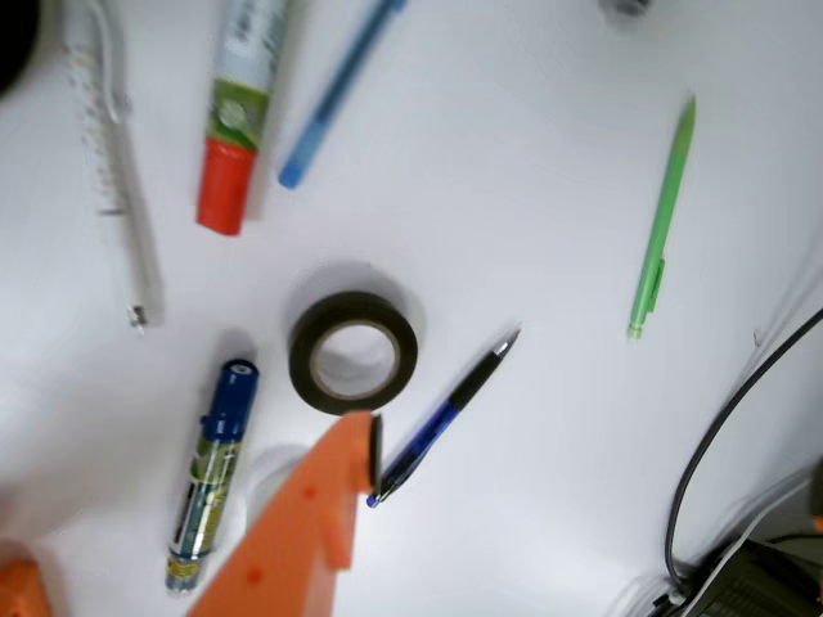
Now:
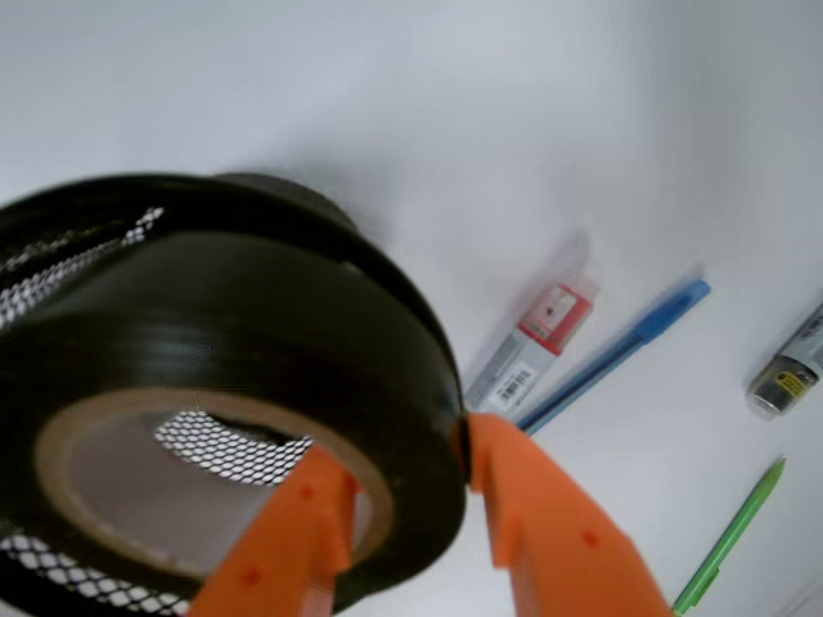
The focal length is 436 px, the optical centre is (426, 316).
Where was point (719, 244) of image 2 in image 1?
out of view
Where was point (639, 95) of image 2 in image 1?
out of view
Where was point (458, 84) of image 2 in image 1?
out of view
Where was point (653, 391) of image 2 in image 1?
[477, 20]
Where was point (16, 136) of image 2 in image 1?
out of view
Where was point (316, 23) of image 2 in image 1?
out of view
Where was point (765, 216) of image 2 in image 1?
out of view
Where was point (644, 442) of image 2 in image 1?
[498, 100]
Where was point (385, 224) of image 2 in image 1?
out of view
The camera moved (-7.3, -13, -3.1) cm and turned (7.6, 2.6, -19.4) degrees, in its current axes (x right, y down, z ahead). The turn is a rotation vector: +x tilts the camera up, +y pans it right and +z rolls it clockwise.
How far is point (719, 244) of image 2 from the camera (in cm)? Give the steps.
Same point in image 1: out of view, so can't triangulate
Depth ≈ 21.7 cm
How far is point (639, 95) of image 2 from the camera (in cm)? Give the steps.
Same point in image 1: out of view, so can't triangulate
Depth ≈ 18.2 cm
